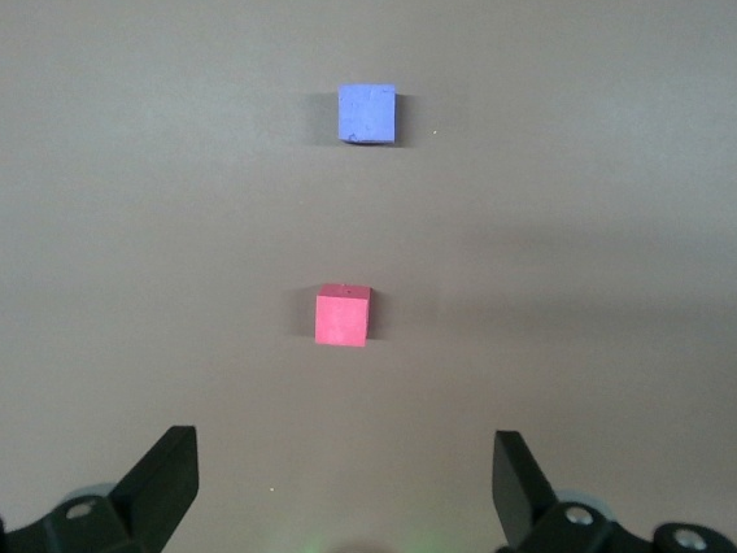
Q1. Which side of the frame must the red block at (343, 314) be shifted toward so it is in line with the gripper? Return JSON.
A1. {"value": "right"}

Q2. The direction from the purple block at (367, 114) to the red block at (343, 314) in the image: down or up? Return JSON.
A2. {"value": "down"}

